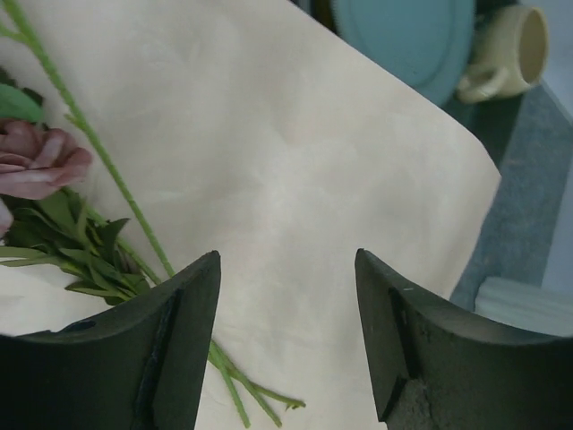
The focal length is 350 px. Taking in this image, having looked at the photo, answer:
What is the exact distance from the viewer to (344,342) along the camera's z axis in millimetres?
400

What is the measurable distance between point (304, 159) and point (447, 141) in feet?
0.456

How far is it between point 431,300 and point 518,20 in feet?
1.371

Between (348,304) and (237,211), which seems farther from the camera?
(348,304)

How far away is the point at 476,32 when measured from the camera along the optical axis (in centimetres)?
39.5

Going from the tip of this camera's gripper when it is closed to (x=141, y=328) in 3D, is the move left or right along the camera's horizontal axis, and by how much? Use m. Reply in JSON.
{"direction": "left", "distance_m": 0.030}

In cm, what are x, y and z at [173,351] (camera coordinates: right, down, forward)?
(-3.1, 3.6, 9.2)

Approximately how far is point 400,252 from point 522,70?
270 millimetres

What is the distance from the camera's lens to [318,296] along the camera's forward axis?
0.368 metres

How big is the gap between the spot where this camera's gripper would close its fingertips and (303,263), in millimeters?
204

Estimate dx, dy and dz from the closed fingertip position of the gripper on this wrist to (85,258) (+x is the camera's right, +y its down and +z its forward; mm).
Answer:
(-124, 7, 64)

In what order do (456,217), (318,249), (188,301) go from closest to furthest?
1. (188,301)
2. (318,249)
3. (456,217)

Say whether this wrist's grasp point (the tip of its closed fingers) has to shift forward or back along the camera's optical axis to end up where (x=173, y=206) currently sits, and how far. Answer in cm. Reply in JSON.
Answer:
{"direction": "forward", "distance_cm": 12.0}

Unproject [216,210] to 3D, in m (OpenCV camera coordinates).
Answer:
(-0.062, -0.005, 0.289)

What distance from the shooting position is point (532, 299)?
1.687 feet

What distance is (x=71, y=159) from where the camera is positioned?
0.625 feet

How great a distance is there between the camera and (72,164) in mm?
189

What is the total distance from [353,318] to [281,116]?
0.243m

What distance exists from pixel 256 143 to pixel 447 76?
0.786ft

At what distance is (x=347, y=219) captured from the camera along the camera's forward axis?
1.160 ft

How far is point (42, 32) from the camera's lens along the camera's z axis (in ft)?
0.687

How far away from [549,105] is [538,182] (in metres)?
0.146

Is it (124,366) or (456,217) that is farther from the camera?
(456,217)

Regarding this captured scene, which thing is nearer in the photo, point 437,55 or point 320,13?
point 320,13

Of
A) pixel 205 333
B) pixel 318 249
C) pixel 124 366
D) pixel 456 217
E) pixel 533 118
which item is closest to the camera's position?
pixel 124 366

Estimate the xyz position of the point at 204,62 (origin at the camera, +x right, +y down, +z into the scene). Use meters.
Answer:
(-0.064, -0.115, 0.259)

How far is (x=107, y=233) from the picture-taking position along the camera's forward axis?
0.733 ft
